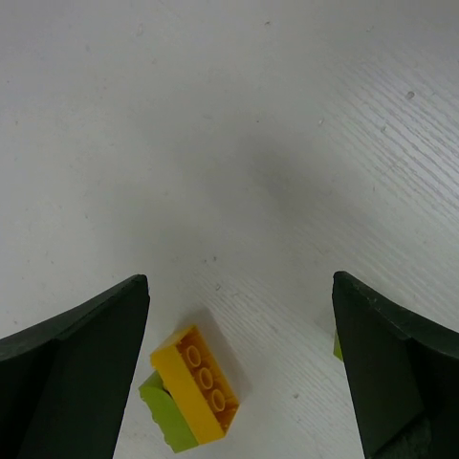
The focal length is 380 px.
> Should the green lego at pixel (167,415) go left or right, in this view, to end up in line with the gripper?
Right
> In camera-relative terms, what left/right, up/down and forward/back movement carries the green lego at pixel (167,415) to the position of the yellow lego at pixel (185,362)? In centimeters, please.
Right 1.1 cm / up 3.3 cm / back 0.3 cm
